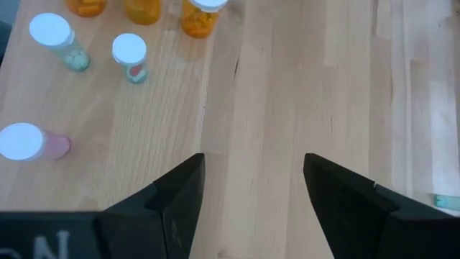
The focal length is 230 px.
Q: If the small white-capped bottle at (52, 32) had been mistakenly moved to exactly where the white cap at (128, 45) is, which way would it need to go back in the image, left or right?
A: left
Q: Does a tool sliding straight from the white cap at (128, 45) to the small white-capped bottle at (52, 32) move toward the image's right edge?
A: no
